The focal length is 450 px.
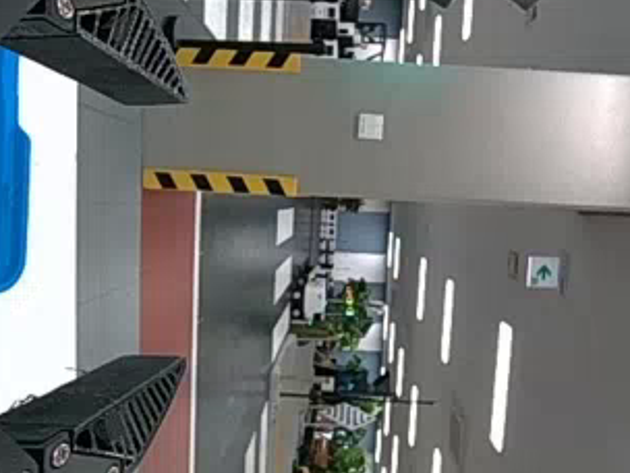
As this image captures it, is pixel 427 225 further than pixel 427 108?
Yes

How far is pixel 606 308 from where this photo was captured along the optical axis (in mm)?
2617

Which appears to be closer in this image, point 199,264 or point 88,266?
point 88,266

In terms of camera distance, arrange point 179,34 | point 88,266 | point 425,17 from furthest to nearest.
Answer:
point 425,17
point 179,34
point 88,266

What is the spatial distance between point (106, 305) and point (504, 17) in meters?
4.792

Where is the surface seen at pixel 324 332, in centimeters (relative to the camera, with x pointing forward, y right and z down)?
(901.6, 20.6, 192.8)

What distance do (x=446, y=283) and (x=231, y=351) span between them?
12.179 feet

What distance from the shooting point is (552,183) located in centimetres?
219.6

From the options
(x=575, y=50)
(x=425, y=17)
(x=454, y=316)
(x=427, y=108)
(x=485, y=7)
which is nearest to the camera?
(x=427, y=108)

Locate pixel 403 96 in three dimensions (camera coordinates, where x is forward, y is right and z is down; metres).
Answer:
(2.235, 0.449, -0.711)

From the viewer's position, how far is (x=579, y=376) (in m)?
2.891

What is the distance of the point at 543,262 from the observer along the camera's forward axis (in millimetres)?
3131

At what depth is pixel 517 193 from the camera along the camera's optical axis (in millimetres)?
2215

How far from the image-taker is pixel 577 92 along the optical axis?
2157 mm

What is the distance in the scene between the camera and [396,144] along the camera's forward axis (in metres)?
2.253

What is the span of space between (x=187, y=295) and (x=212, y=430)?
4.788 ft

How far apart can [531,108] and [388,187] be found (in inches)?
32.68

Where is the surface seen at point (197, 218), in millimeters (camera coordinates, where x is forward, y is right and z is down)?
(3431, -866, -133)

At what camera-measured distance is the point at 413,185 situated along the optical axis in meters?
2.259

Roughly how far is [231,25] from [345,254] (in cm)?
687.9

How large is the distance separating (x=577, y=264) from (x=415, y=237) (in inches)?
237.17

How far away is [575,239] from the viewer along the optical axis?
3031 millimetres

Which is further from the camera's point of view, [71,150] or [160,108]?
[160,108]
